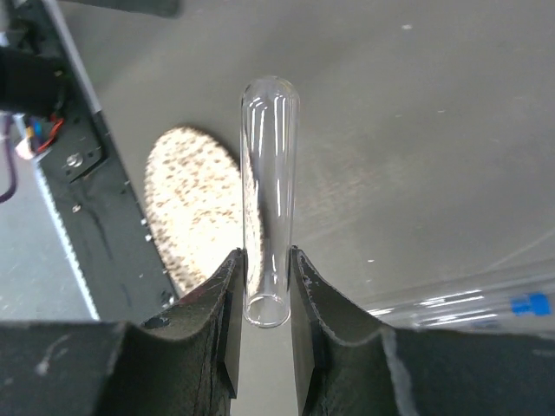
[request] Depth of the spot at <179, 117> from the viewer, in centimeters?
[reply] 31.6 centimeters.
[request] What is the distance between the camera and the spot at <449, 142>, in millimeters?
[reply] 230 millimeters.
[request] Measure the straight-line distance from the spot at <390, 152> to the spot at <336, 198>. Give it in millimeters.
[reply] 52 millimeters.
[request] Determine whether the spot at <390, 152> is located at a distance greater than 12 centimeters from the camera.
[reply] Yes.
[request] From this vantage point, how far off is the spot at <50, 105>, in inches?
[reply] 13.8 inches.
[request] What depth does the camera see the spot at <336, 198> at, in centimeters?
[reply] 26.6 centimeters.
